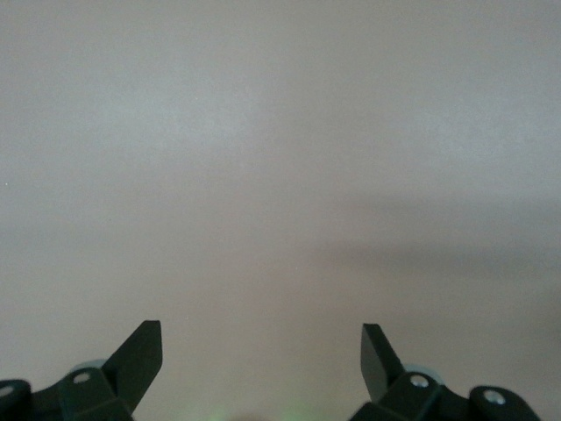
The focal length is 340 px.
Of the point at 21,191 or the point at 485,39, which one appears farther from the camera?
the point at 21,191

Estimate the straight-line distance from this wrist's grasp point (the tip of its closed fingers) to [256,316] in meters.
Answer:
0.501

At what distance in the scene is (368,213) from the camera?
2.001ft

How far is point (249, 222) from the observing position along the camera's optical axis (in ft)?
2.024

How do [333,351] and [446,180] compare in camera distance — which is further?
[333,351]

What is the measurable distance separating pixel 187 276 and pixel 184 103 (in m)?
0.312

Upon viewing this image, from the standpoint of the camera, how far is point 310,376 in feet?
2.179

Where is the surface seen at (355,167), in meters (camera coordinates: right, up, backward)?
(0.127, 0.083, -0.597)

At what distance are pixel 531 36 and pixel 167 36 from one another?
0.606m

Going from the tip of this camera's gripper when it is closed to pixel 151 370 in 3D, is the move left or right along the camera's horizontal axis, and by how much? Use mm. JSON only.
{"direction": "left", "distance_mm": 44}

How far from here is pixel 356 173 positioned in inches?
23.58

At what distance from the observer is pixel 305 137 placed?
59.1cm

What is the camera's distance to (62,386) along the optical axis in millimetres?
99

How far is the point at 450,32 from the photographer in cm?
55.9

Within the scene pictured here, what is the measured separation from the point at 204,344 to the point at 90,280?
249mm

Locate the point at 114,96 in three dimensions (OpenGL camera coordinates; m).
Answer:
(-0.294, 0.204, -0.587)

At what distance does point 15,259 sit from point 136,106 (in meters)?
0.375

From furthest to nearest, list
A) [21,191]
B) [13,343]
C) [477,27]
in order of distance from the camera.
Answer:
1. [13,343]
2. [21,191]
3. [477,27]

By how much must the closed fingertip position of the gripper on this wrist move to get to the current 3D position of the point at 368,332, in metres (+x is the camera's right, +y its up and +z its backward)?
(0.048, 0.010, 0.015)

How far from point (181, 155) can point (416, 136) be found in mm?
414

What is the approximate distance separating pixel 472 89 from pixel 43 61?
73.6 cm

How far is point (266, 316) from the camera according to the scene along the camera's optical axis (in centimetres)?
64.6

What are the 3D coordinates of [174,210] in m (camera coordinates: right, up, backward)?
(-0.197, 0.006, -0.617)

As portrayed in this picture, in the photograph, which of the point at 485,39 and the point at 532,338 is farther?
the point at 532,338

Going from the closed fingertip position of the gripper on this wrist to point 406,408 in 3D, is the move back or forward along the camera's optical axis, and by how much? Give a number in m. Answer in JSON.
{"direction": "back", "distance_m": 0.069}

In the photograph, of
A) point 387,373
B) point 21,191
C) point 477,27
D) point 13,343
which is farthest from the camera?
point 13,343

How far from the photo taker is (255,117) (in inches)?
23.13
